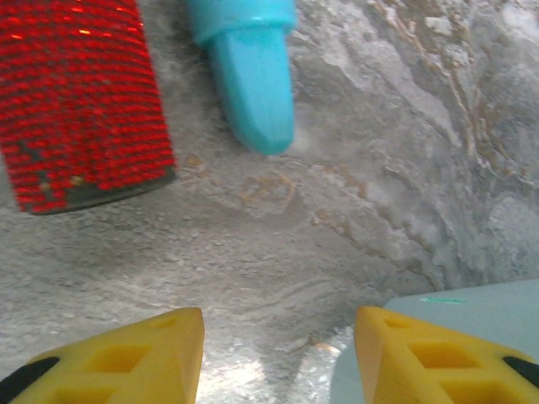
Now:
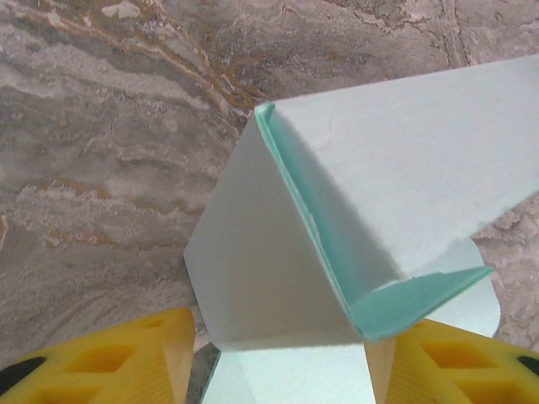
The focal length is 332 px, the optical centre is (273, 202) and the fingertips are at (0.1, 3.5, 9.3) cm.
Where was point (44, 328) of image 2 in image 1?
[283, 289]
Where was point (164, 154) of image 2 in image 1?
[414, 176]
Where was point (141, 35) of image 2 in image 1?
[442, 55]
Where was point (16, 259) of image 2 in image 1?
[288, 224]
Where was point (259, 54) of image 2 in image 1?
[516, 109]
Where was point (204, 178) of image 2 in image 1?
[431, 209]
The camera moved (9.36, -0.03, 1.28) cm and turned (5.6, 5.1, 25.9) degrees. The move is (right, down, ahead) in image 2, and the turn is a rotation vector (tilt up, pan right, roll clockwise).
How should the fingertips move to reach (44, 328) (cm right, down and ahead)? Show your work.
Same point in image 1: (283, 289)
Lens distortion: small
Without the rotation = (283, 289) rotated by (-5.6, -5.1, -25.9) degrees = (300, 316)
Shift in x = 300 − 44 = 256 px
Pixels from centre = 300 − 273 = 27 px
Depth = (focal length × move right − pixels from centre × move ahead) / shift = (332 × 9.36 − 27 × 1.28) / 256 = (3107.52 − 34.56) / 256 = 3072.96 / 256 = 12.0 cm
Right of the camera = (x − centre x) × depth / focal length = (44 − 273) × 12.0 / 332 = -8.3 cm
Down from the camera = (y − centre y) × depth / focal length = (328 − 202) × 12.0 / 332 = 4.6 cm
Offset = (right, down, depth) − fingertips = (-8.3, 4.6, 12.0) − (0.1, 3.5, 9.3) = (-8.4, 1.1, 2.7) cm
Would closing now pinch that exact spot? no
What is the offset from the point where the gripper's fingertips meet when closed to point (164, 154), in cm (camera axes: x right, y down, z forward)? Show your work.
Same point in image 1: (414, 176)
Lens distortion: small
Without the rotation = (414, 176) rotated by (-5.6, -5.1, -25.9) degrees = (363, 158)
Shift in x = 363 − 164 = 199 px
Pixels from centre = 363 − 273 = 90 px
Depth = (focal length × move right − pixels from centre × move ahead) / shift = (332 × 9.36 − 90 × 1.28) / 199 = (3107.52 − 115.2) / 199 = 2992.32 / 199 = 15.0 cm
Right of the camera = (x − centre x) × depth / focal length = (164 − 273) × 15.0 / 332 = -4.9 cm
Down from the camera = (y − centre y) × depth / focal length = (154 − 202) × 15.0 / 332 = -2.2 cm
Offset = (right, down, depth) − fingertips = (-4.9, -2.2, 15.0) − (0.1, 3.5, 9.3) = (-5.0, -5.7, 5.7) cm
Would closing now pinch that exact spot? no
